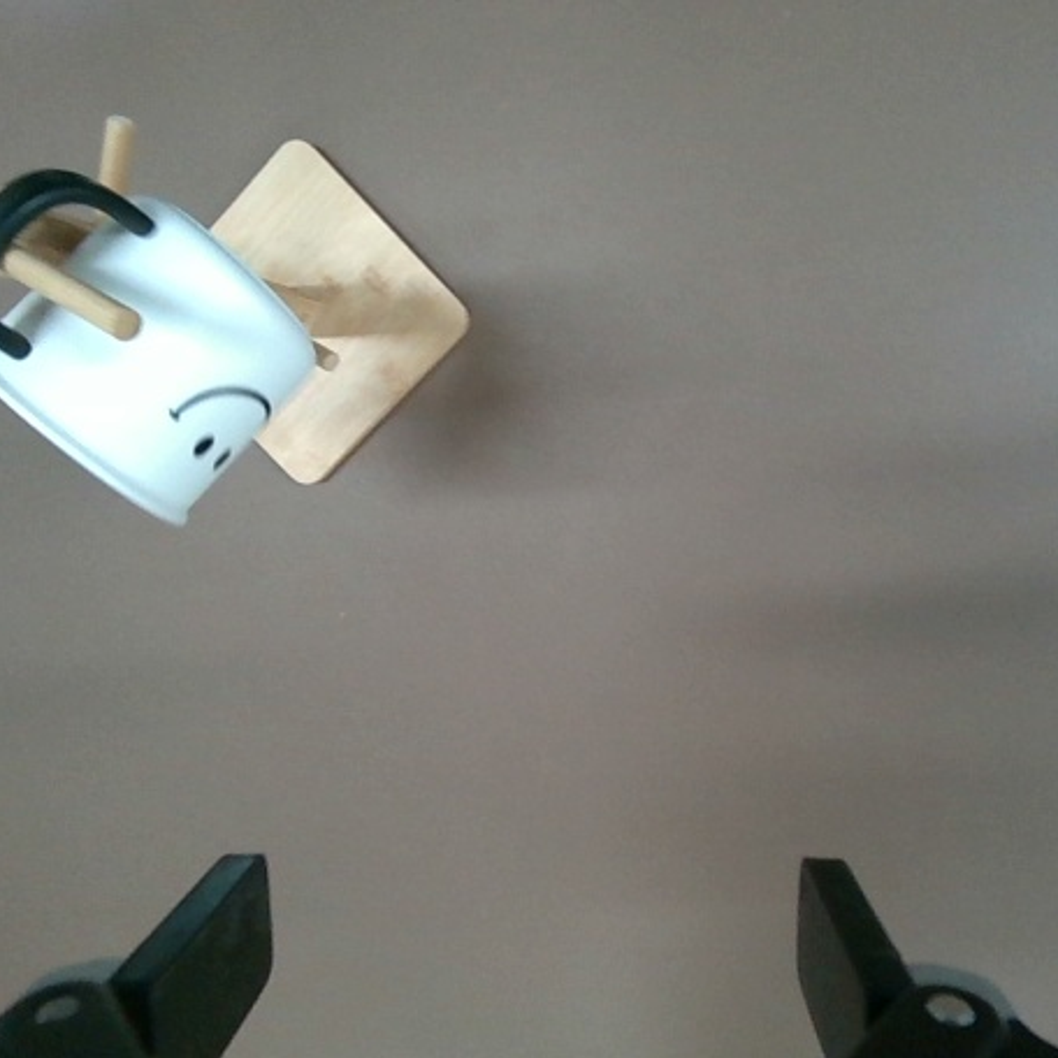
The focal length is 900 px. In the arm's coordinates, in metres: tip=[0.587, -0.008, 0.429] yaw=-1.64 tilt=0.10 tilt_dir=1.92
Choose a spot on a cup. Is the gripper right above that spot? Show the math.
Cup: pixel (135, 363)
Spot straight below the gripper: (639, 574)
Gap right in the image ≈ -0.151 m
Gap up in the image ≈ 0.115 m
Image right, in the arm's axes = (cos(yaw), sin(yaw)) = (cos(-1.64), sin(-1.64)) = (-0.069, -0.998)
Image up, in the arm's axes = (-sin(yaw), cos(yaw)) = (0.998, -0.069)
Move = gap right * image right + gap up * image up = -0.151 * (-0.069, -0.998) + 0.115 * (0.998, -0.069) = (0.125, 0.143) m
Goal = tip + move = (0.587, -0.008) + (0.125, 0.143) = (0.712, 0.135) m
Distance to move = sqrt(0.125^2 + 0.143^2) = 0.190 m
Lined up (within 0.02 m)? 0.190 >= 0.02, so no
